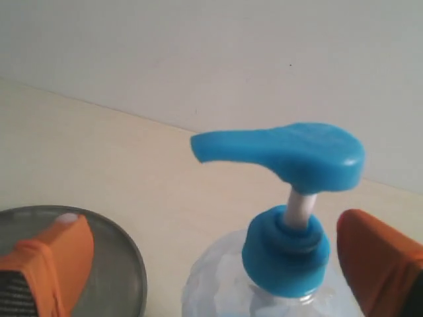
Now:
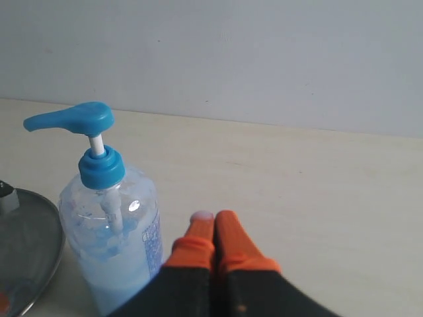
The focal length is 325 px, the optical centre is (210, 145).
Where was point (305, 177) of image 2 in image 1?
out of view
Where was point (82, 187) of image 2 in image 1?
[243, 278]
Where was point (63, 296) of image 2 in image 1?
out of view
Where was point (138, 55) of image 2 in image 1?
[262, 81]
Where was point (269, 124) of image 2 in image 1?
[419, 195]
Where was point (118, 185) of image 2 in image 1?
[312, 297]
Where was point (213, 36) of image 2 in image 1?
[371, 69]
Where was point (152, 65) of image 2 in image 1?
[276, 95]
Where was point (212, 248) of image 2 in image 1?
on the gripper
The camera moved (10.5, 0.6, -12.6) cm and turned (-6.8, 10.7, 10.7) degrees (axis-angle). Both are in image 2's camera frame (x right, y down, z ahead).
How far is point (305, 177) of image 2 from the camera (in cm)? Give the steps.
Match in image 1: out of view, so can't triangulate
Depth by eye ~ 57.6 cm
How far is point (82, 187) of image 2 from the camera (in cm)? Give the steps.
Match in image 1: (243, 278)
Lens distortion: small
Corrected for the turn = (243, 278) rotated by (6.8, -10.7, -10.7) degrees = (202, 232)
Disparity in x = 202 - 82 = 120 px
Pixels from centre = 202 - 210 = -8 px
Depth = (focal length * move right - pixels from centre * move ahead) / disparity = (325 * 10.5 - (-8) * (-12.6)) / 120 = (3412.5 - 100.8) / 120 = 3311.7 / 120 = 27.6 cm
